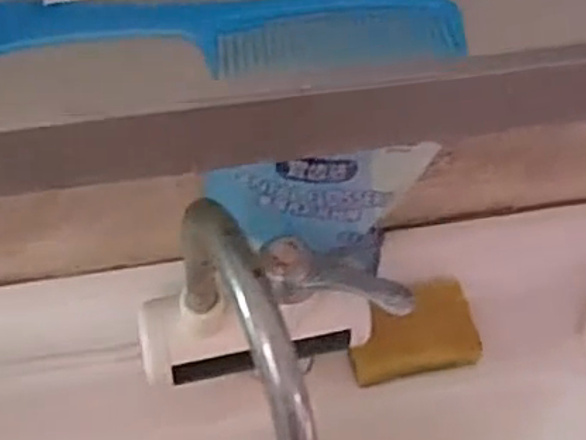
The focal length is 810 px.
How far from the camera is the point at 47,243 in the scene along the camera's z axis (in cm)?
55.4

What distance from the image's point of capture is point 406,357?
59.3 cm

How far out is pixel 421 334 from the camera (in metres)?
0.594

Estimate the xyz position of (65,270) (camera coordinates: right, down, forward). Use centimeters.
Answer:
(-16.0, 3.4, 56.8)

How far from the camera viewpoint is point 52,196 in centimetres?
54.0

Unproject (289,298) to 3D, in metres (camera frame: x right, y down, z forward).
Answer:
(-0.002, 0.048, 0.506)

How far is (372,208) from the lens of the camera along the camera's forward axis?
1.701 ft

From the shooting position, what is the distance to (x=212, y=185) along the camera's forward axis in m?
0.525

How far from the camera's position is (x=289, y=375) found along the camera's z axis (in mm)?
341

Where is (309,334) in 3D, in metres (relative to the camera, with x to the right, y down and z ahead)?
(0.010, 0.074, 0.535)

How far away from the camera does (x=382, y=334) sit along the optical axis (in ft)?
1.921

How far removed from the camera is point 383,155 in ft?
1.653

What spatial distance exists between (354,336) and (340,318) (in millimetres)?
18

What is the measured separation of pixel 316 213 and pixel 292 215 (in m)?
0.016
